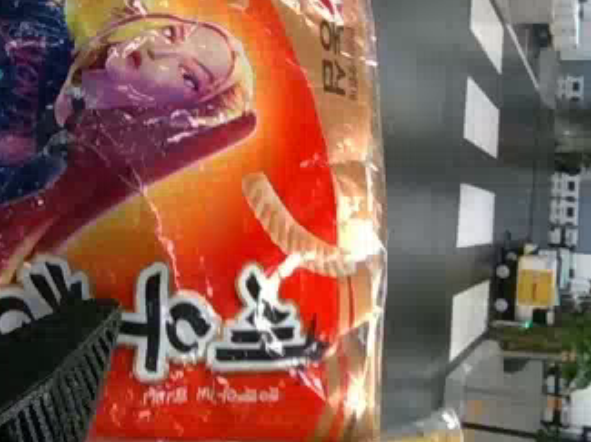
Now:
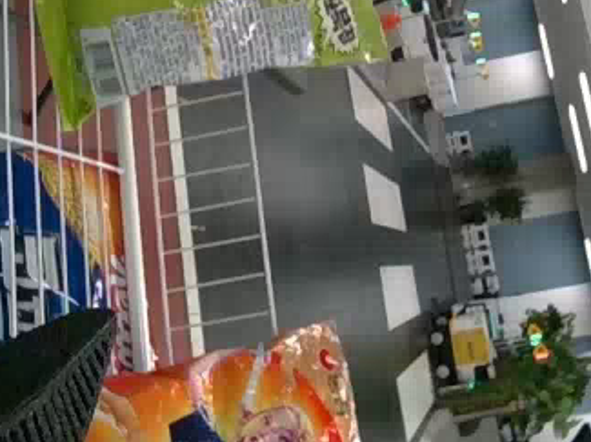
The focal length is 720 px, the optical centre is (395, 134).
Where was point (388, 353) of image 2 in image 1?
[449, 270]
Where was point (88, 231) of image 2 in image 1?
out of view
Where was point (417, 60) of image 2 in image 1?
out of view
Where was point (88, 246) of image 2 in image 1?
out of view
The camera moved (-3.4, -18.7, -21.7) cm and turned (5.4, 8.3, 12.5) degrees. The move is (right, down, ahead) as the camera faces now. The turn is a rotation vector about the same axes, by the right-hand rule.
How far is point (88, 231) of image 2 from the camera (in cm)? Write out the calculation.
Same point in image 1: out of view, so can't triangulate
Depth: about 48.0 cm
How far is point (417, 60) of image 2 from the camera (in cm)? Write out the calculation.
Same point in image 1: out of view, so can't triangulate
Depth: about 716.6 cm
